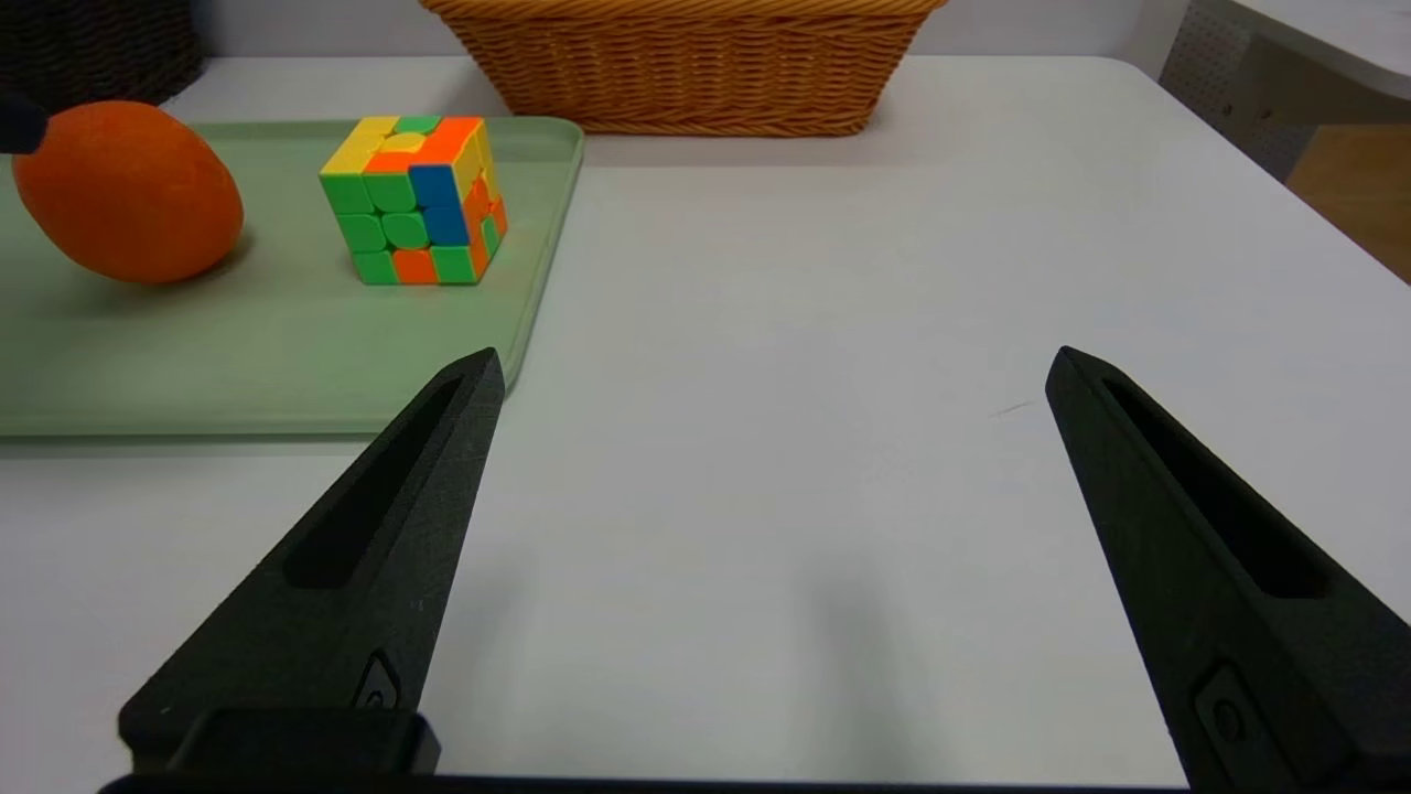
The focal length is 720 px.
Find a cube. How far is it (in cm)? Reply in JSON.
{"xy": [409, 180], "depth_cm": 28.9}
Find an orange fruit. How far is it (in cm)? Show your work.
Location: (129, 196)
Edges: (68, 256), (193, 131)
Apparent span = √((193 - 68)² + (256 - 131)²) = 177 px
Physical span ≈ 7.3 cm
Distance from the camera = focal length × physical span / apparent span = 720 × 7.3 / 177 = 29.7 cm
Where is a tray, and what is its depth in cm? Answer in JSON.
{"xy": [267, 349], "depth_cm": 29.4}
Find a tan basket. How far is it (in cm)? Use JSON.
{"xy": [658, 67], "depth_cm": 41.0}
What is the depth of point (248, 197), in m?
0.391
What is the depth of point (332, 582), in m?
0.079
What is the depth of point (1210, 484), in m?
0.086
